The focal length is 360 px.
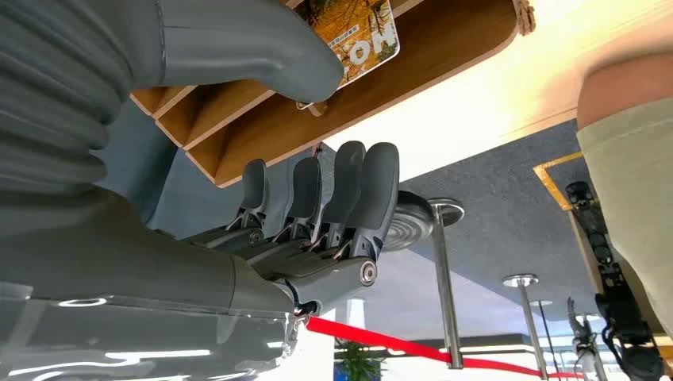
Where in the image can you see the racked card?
(360, 36)

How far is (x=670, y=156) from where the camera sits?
0.592ft

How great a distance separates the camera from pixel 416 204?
0.550 metres
